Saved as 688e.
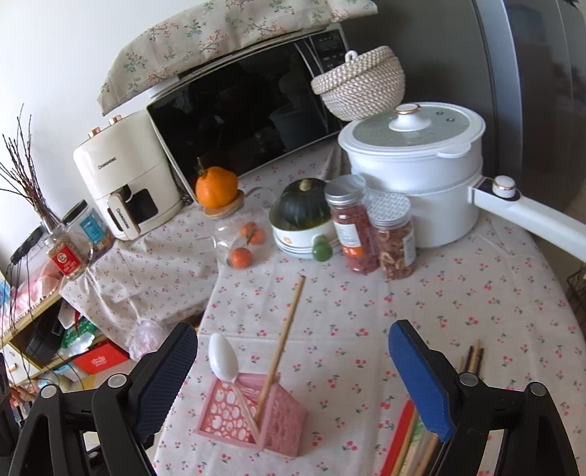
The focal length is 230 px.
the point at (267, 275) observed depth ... 49.0 cm
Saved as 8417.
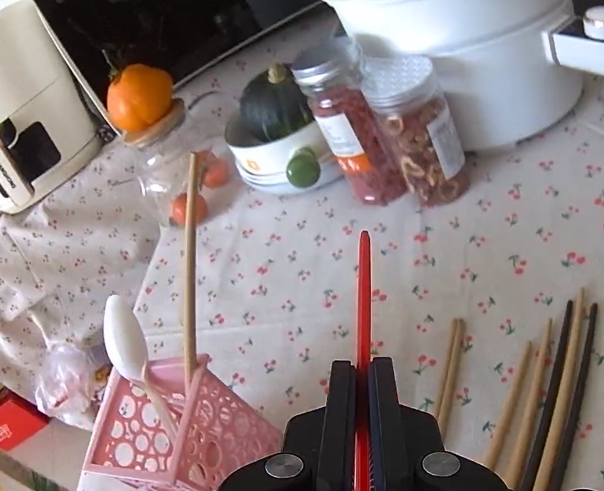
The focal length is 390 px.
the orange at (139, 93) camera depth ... 45.9 cm
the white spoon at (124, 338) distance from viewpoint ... 25.9 cm
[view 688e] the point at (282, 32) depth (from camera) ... 41.6 cm
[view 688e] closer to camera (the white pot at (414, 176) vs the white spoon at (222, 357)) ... The white spoon
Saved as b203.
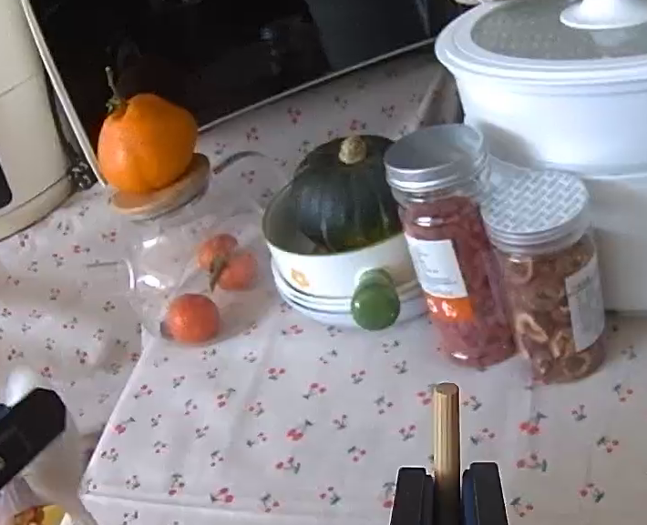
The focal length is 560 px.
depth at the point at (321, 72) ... 62.4 cm
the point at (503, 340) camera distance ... 41.4 cm
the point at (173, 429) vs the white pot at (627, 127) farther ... The point at (173, 429)
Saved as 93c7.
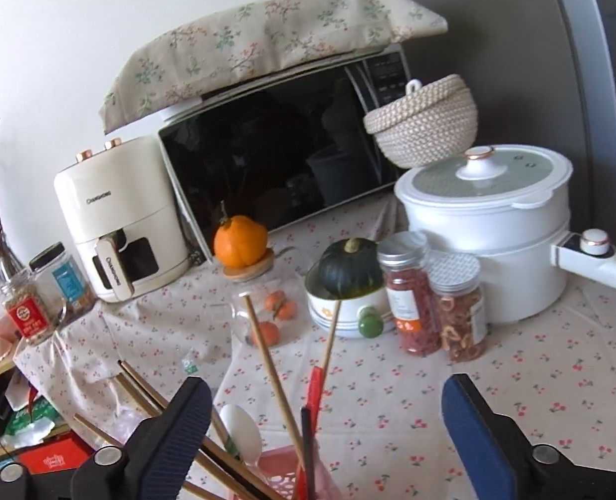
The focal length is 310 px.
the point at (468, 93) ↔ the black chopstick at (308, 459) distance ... 49.6 cm
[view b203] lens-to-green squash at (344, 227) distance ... 47.0 cm
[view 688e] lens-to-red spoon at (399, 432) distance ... 22.2 cm
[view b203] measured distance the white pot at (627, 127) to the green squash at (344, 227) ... 21.0 cm
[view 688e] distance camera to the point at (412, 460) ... 19.4 cm
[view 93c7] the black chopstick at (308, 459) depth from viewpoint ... 23.2 cm
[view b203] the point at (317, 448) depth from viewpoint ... 41.2 cm
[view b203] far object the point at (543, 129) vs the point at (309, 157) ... The point at (309, 157)
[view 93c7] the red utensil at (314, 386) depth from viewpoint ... 24.2 cm
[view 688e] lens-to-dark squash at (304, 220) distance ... 45.1 cm
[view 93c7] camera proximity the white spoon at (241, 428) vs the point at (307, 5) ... The white spoon at (241, 428)
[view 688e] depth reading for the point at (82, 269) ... 58.5 cm
